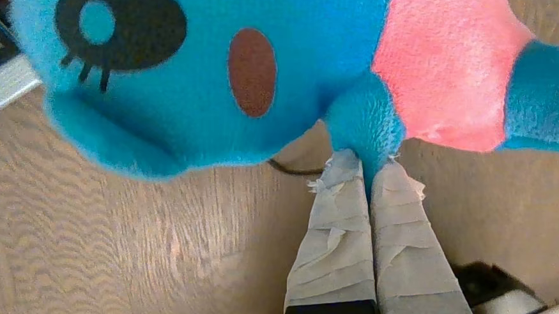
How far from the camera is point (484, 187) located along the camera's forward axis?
0.891m

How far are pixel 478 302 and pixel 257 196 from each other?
0.394 metres

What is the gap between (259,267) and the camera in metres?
0.770

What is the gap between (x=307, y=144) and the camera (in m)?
0.699

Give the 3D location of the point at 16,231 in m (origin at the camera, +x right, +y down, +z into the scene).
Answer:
(-0.369, 0.106, 0.618)

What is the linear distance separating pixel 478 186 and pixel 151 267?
68.8 centimetres

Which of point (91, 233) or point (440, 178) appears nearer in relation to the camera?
point (91, 233)

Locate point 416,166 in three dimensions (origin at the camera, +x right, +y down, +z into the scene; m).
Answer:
(0.270, 0.018, 0.805)

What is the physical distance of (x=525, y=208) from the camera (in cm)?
96.4

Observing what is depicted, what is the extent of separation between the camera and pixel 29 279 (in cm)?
64.6

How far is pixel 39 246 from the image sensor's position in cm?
63.5

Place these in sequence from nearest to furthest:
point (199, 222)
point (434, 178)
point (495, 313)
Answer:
1. point (495, 313)
2. point (199, 222)
3. point (434, 178)

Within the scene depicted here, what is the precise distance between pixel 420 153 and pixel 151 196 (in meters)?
0.498

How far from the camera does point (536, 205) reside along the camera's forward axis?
3.200 ft

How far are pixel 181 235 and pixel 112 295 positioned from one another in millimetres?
149

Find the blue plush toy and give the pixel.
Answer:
(219, 55)

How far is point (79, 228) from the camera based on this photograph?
0.644 meters

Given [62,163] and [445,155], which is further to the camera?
[445,155]
